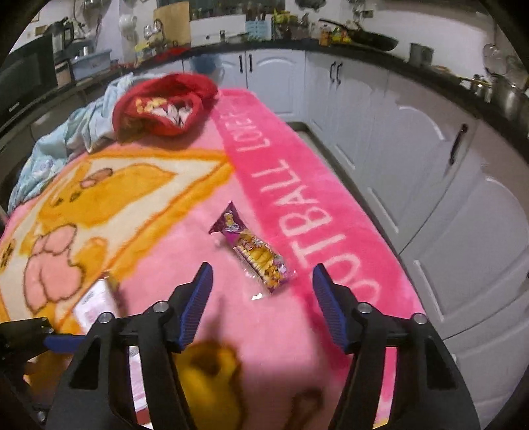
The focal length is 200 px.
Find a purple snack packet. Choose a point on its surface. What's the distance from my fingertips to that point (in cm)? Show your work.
Where the fingertips would meet: pixel (264, 272), depth ≈ 12.9 cm
Purple snack packet: pixel (255, 251), depth ≈ 16.1 cm
Ahead = object depth - fingertip depth = 16.1 - 12.9 = 3.2 cm
Right of the fingertips ≈ -0.7 cm
Down from the fingertips ≈ -0.8 cm
Total distance = √(ahead² + right² + down²) = √(3.2² + (-0.7)² + (-0.8)²) = 3.4 cm
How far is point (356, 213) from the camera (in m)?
0.20
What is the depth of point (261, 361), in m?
0.11
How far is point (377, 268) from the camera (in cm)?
15.6
